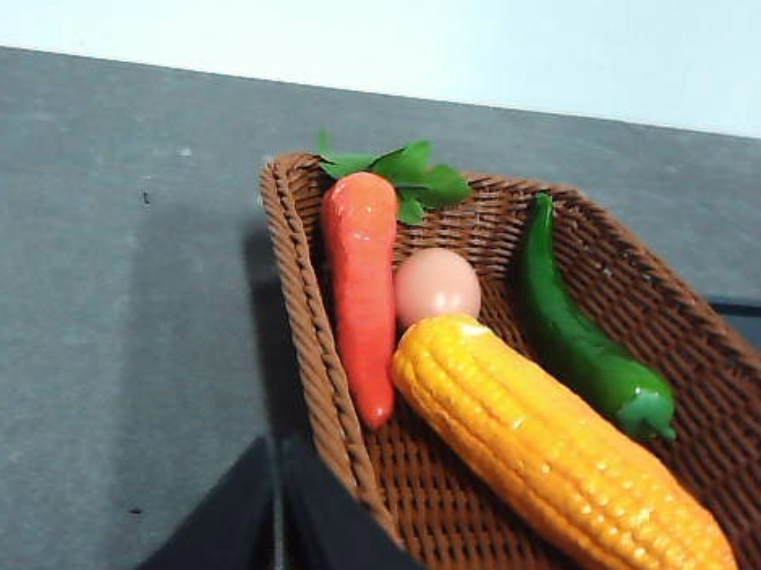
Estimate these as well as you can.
Operator: Which one, the brown wicker basket located at 408,480 or the green pepper located at 582,355, is farther from the gripper's fingertips? Answer in JSON.
Robot: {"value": "green pepper"}
Operator: Hey, are your fingertips off to the left of the red-orange carrot located at 358,206? Answer in JSON.
Robot: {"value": true}
Operator: Hey, is the corn located at 575,476 off to the right of your fingertips? Answer in JSON.
Robot: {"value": true}
Operator: which direction in depth does the red-orange carrot located at 358,206 travel to get to the corn located at 575,476: farther from the camera or closer to it? Answer in JSON.
Robot: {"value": "closer"}
Operator: As seen in the frame, should the red-orange carrot located at 358,206 be carried up or down to reach the brown wicker basket located at 408,480? Answer in JSON.
Robot: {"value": "down"}
Operator: Which way in the image, up or down, should the robot move the corn located at 575,476 to put it at the red-orange carrot located at 358,206? Answer in JSON.
Robot: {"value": "up"}
